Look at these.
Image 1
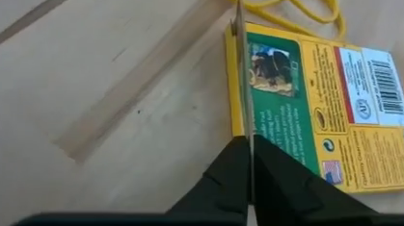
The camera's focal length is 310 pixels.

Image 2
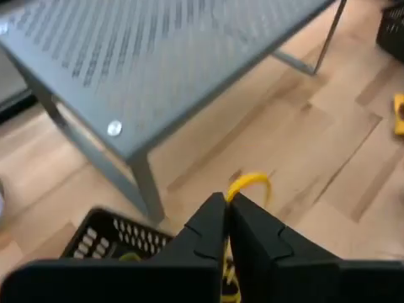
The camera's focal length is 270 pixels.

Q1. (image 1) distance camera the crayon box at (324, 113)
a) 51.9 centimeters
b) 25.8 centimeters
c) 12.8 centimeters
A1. c

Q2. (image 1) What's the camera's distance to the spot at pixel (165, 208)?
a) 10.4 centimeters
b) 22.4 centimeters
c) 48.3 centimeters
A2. a

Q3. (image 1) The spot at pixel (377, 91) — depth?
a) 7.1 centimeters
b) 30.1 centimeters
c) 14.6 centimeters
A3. c

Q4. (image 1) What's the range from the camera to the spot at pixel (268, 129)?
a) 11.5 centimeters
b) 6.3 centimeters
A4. a

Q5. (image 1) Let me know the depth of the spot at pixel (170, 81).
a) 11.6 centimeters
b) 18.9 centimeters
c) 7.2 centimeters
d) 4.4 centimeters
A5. a

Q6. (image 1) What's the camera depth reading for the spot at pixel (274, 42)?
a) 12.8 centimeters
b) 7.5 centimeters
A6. a

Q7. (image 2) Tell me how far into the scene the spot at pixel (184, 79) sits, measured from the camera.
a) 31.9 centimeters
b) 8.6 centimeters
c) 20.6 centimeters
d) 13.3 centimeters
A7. c

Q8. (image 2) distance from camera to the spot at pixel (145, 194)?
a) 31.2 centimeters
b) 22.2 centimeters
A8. b

